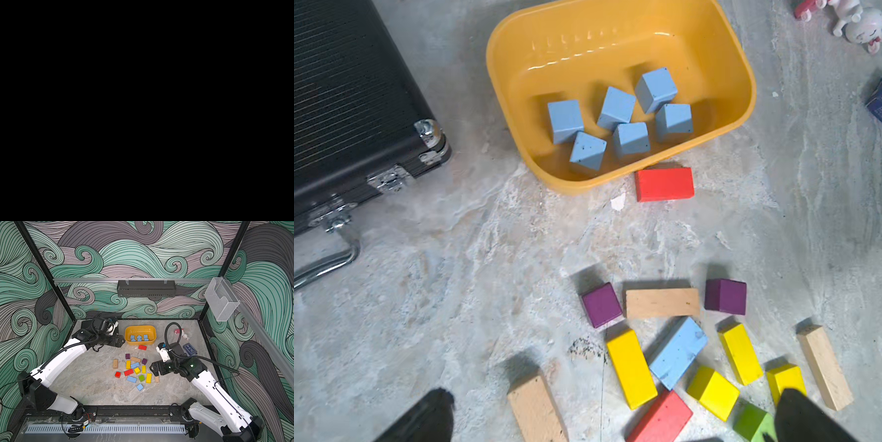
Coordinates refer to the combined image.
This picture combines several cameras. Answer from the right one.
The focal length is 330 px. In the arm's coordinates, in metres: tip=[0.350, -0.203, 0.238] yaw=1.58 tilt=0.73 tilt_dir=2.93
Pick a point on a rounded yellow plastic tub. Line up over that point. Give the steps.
Rounded yellow plastic tub: at (632, 18)
Spot straight below the gripper: (567, 330)
Gap right in the picture: about 0.062 m
Gap up in the picture: about 0.306 m
Picture right, in the arm's axes = (cos(yaw), sin(yaw)) = (cos(1.58), sin(1.58)) = (-0.009, 1.000)
Picture up, in the arm's axes = (-sin(yaw), cos(yaw)) = (-1.000, -0.009)
Move = gap right * picture right + gap up * picture up = 0.062 * (-0.009, 1.000) + 0.306 * (-1.000, -0.009) = (-0.307, 0.059) m
Target = tip + move = (0.350, -0.203) + (-0.307, 0.059) = (0.043, -0.144) m
Distance to move = sqrt((-0.307)^2 + 0.059^2) = 0.313 m
Lined up already (within 0.02 m)? 0.313 >= 0.02, so no
